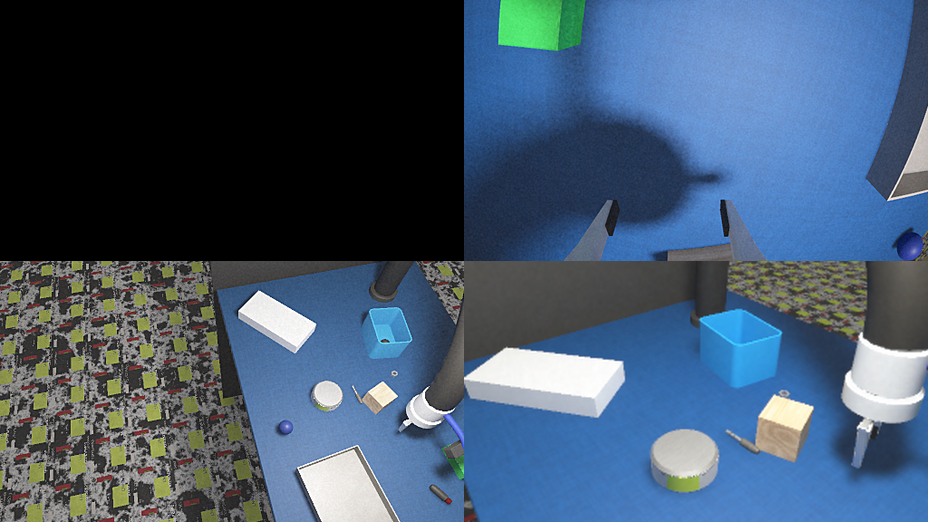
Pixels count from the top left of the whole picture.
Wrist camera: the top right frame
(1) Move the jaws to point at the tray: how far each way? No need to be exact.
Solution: 172 millimetres right and 79 millimetres up
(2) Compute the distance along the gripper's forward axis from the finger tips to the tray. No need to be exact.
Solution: 11 millimetres
